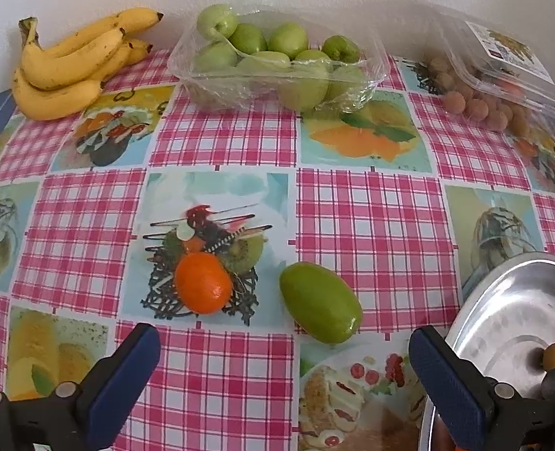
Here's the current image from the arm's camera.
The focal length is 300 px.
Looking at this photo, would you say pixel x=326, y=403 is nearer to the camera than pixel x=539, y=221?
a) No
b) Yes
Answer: b)
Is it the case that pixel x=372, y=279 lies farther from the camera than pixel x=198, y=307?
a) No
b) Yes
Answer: b)
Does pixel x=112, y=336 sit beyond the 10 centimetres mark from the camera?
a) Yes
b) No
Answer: a)
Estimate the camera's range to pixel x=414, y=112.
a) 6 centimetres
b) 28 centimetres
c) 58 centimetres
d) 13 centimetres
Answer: b)
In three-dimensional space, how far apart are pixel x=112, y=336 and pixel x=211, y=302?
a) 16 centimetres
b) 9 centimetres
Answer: b)
